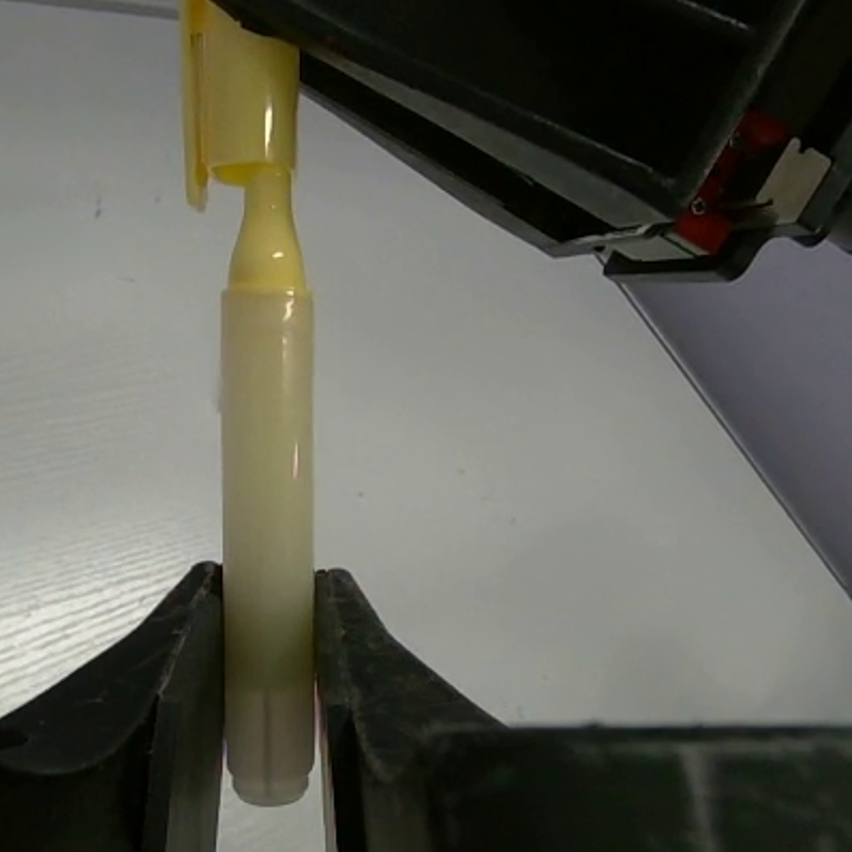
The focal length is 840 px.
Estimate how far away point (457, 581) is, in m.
0.471
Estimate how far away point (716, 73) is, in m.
0.107
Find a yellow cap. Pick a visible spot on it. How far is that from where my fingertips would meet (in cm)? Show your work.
Where the fingertips would meet: pixel (273, 583), depth ≈ 14.9 cm
Yellow cap: pixel (240, 73), depth ≈ 12.5 cm
Ahead = object depth - fingertip depth = 12.5 - 14.9 = -2.4 cm
Right of the fingertips ≈ -0.4 cm
Down from the fingertips ≈ -7.9 cm
Straight-line distance = sqrt(ahead^2 + right^2 + down^2) = sqrt((-2.4)^2 + (-0.4)^2 + (-7.9)^2) = 8.3 cm
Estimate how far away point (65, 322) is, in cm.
43.9
